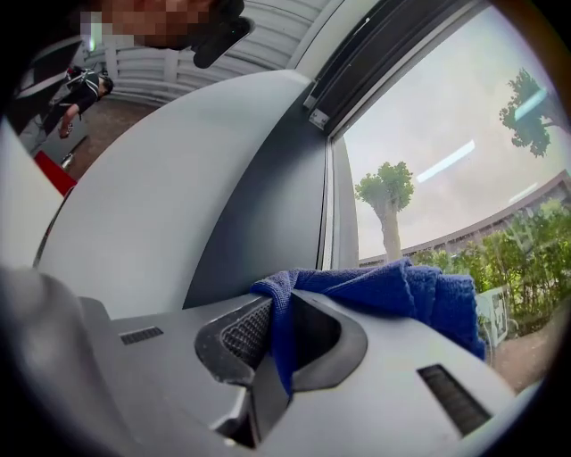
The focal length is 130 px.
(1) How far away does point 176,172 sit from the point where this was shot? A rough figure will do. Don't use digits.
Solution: One hundred fifty-four millimetres.
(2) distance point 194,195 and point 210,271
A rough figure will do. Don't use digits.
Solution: One hundred sixteen millimetres.
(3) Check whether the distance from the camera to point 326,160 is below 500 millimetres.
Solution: Yes.
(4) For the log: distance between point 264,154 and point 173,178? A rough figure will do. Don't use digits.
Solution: One hundred thirty-two millimetres.
